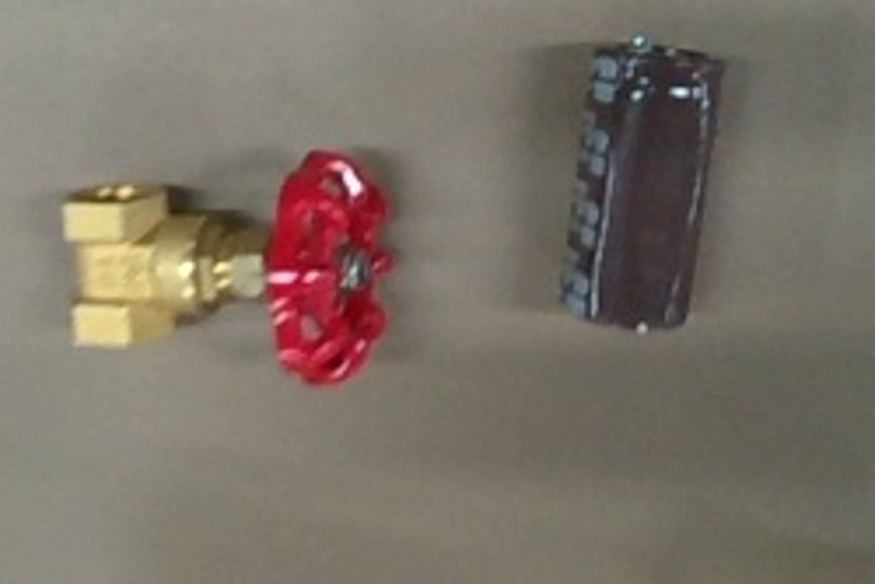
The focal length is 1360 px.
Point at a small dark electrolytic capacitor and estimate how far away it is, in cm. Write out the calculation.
Pixel: (656, 96)
Opposite edges: (619, 324), (660, 47)
Size in the image = sqrt((660 - 619)^2 + (324 - 47)^2) = 280 px
Physical size ≈ 6.2 cm
Depth = focal length * physical size / size in the image = 1360 * 6.2 / 280 = 30.1 cm
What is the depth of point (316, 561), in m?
0.346
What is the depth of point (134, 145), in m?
0.327
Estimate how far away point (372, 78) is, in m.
0.321
